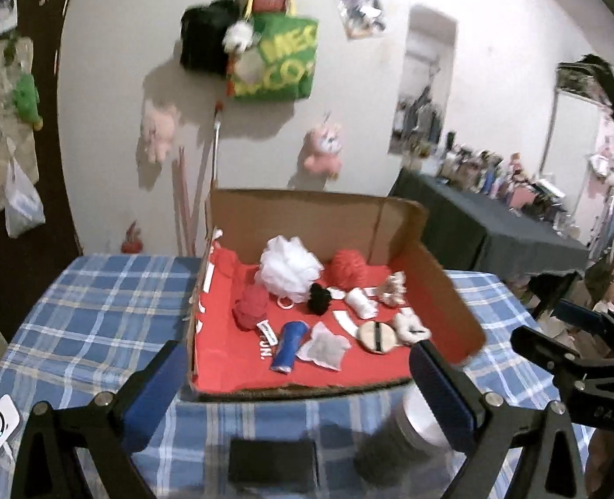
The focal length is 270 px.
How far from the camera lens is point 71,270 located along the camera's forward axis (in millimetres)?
374

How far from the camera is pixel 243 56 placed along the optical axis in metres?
0.779

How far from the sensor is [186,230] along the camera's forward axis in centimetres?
130.1

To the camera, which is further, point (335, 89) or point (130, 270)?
point (335, 89)

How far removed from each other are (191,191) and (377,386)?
1233 millimetres

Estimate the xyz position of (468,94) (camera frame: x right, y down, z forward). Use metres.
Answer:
(0.886, -0.866, 1.091)

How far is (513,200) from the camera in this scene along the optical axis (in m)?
1.132

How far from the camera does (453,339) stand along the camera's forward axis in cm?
33.2

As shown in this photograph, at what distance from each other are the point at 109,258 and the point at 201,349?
1.086ft

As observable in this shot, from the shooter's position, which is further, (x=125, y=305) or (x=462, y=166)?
(x=462, y=166)

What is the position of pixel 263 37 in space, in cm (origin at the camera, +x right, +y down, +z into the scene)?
(-14.7, -77.5, 73.7)

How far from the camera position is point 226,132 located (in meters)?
1.093

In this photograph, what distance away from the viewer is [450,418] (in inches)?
2.55

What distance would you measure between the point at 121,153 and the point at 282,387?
134.0 centimetres

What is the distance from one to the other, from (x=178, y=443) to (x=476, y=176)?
1506 mm

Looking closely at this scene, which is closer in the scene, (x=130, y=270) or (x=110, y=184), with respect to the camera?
(x=130, y=270)

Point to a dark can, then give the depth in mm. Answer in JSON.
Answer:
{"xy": [402, 439], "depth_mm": 141}

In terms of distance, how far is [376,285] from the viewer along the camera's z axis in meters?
0.459
